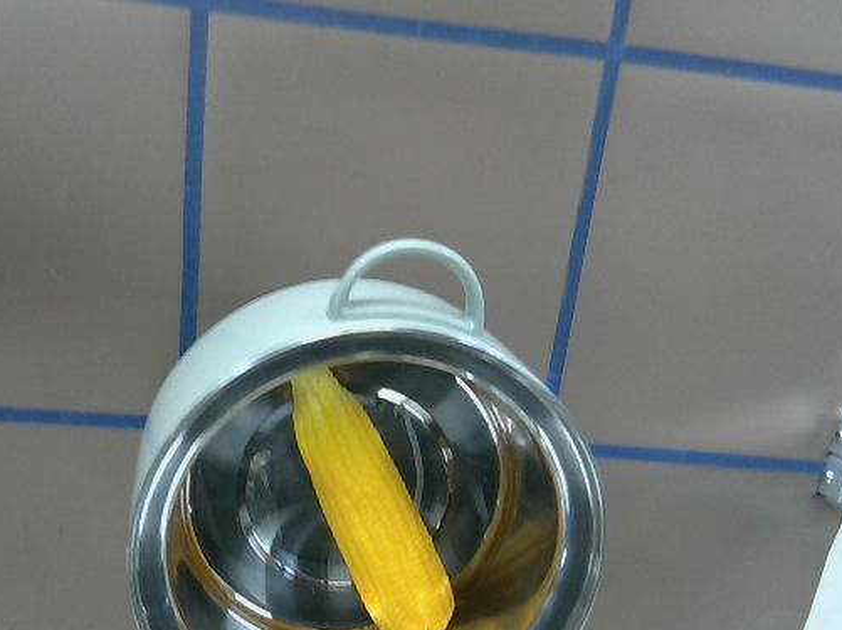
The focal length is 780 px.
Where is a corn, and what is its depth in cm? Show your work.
Position in the image: (370, 513)
Edge pixels: (328, 523), (408, 487)
Apparent size = sqrt((408 - 328)^2 + (523 - 487)^2) = 88 px
Real size: about 4.9 cm
Depth = focal length * real size / apparent size = 780 * 4.9 / 88 = 43.4 cm
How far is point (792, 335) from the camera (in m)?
0.51
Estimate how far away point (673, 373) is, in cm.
51.3
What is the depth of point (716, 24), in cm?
45.1
